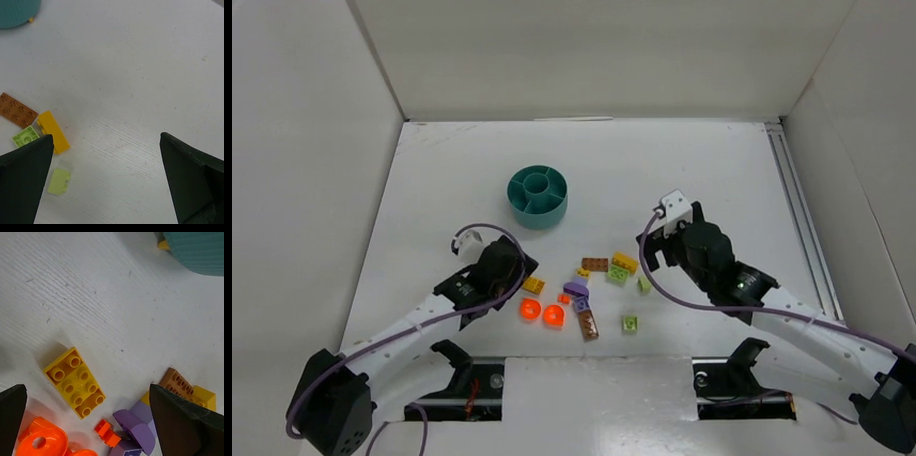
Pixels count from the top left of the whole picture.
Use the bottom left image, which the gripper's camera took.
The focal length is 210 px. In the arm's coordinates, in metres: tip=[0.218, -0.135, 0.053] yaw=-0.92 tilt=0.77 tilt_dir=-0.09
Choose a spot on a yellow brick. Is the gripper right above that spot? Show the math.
Yellow brick: pixel (75, 381)
Going straight down, the gripper lands at: (68, 375)
Error right in the picture ≈ 0.006 m
Error up in the picture ≈ -0.007 m
Picture right, in the arm's axes = (cos(yaw), sin(yaw)) = (cos(-0.92), sin(-0.92)) = (0.606, -0.796)
Picture up, in the arm's axes = (-sin(yaw), cos(yaw)) = (0.796, 0.606)
Move = error right · picture right + error up · picture up = 0.006 · (0.606, -0.796) + (-0.007) · (0.796, 0.606) = (-0.002, -0.009) m
New position = tip + move = (0.218, -0.135) + (-0.002, -0.009) = (0.216, -0.144) m
Length of the move = √((-0.002)² + (-0.009)²) = 0.009 m
Lined up (within 0.02 m)? 0.009 < 0.02, so yes
